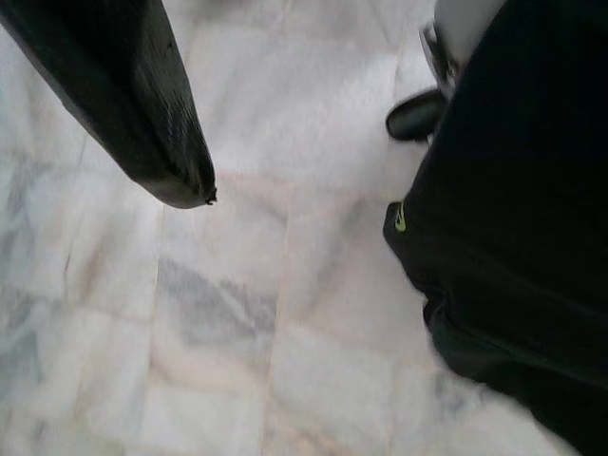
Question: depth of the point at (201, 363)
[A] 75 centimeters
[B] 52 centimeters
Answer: [A] 75 centimeters

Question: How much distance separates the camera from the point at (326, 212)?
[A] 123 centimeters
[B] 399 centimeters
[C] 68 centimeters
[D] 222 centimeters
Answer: [C] 68 centimeters

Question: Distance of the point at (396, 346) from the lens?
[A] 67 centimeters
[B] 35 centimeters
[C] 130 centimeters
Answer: [A] 67 centimeters

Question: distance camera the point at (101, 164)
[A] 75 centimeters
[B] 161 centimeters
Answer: [A] 75 centimeters

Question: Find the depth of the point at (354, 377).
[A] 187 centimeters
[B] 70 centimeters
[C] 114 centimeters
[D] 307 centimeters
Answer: [B] 70 centimeters

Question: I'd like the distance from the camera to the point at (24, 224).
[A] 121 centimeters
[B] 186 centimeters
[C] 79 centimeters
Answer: [C] 79 centimeters

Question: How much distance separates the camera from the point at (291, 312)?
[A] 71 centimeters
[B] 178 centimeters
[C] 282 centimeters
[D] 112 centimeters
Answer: [A] 71 centimeters

